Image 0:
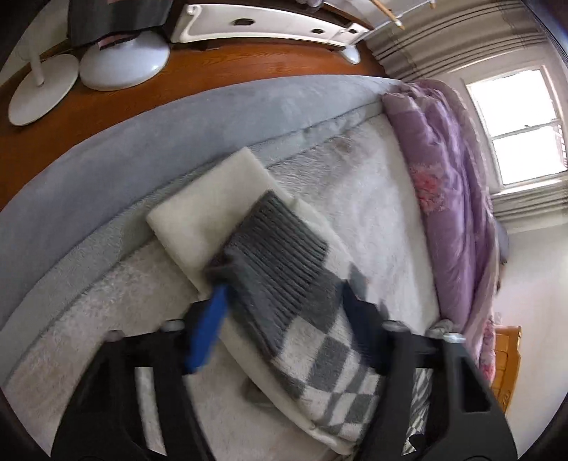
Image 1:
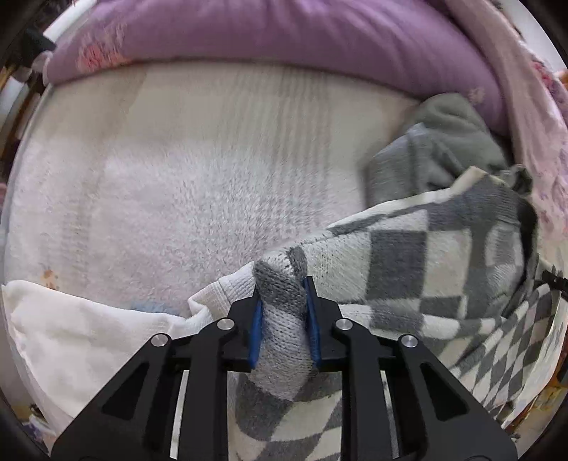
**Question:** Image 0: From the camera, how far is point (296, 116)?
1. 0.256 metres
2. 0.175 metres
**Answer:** 1

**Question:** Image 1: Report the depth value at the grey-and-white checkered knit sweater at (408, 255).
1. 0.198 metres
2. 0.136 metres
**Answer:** 2

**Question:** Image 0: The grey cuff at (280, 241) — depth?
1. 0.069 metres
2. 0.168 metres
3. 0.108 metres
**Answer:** 2

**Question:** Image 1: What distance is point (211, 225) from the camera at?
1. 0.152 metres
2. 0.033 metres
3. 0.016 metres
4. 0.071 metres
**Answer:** 1

